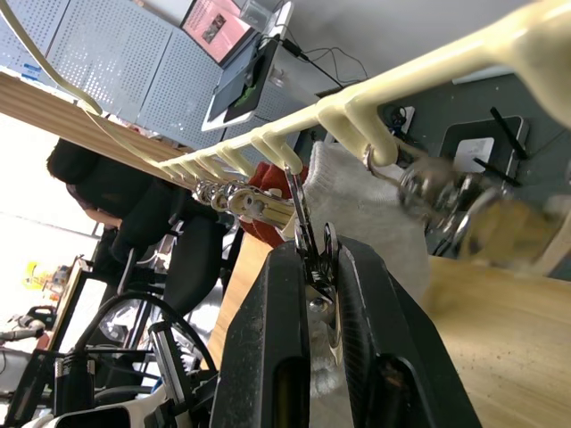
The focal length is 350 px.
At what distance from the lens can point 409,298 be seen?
0.231ft

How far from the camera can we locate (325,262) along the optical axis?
97 millimetres

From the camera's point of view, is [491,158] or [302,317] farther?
[491,158]

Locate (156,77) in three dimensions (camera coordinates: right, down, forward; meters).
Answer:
(-0.580, -0.610, 1.541)

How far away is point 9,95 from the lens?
0.411 metres

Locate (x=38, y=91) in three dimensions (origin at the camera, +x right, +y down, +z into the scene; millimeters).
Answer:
(-304, -151, 422)

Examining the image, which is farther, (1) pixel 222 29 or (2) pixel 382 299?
(1) pixel 222 29

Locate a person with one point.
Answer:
(115, 195)

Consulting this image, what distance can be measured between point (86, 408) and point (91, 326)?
52mm

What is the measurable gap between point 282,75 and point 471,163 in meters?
0.643

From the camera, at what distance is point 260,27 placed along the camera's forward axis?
1.163 metres

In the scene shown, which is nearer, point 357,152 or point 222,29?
point 357,152

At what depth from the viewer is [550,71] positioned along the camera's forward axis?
0.213ft

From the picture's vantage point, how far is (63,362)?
0.648ft

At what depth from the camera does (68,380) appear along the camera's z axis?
0.190m

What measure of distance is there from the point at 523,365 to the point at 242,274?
50.9 cm

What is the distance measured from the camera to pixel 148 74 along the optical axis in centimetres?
153.0

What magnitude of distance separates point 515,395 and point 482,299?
0.076m
